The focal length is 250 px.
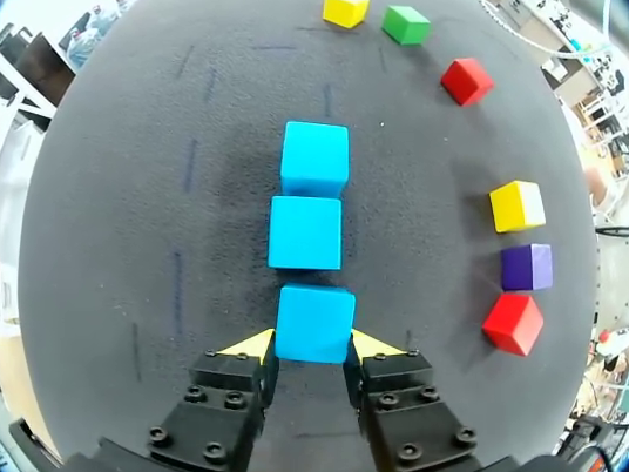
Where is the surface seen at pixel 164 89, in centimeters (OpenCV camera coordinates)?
(-11.5, -11.4, 14.1)

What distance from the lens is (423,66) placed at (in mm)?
165

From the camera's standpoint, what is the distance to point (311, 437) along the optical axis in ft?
0.369

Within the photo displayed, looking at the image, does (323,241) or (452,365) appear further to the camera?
(452,365)

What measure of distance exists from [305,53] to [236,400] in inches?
8.47

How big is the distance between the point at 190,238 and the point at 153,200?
3.8cm

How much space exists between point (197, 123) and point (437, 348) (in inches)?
8.21

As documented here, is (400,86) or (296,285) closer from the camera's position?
(296,285)

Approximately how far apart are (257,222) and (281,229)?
3.4 cm

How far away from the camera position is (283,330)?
0.295 ft

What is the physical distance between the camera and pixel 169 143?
0.439ft

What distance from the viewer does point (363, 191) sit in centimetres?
13.9

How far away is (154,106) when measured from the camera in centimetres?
13.8

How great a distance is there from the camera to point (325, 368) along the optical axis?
121 mm

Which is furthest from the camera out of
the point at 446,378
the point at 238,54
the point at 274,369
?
the point at 238,54

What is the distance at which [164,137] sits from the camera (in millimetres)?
134

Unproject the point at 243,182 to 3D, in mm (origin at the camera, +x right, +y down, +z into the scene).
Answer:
(-40, -30, 134)

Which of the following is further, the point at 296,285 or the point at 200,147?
the point at 200,147

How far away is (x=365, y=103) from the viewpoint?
0.150 m

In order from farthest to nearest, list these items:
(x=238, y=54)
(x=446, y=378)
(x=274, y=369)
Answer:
(x=238, y=54) → (x=446, y=378) → (x=274, y=369)

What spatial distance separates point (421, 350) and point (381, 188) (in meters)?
0.100

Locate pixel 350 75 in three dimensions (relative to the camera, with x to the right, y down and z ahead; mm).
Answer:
(27, -118, 154)

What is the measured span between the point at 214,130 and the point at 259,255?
8.5cm
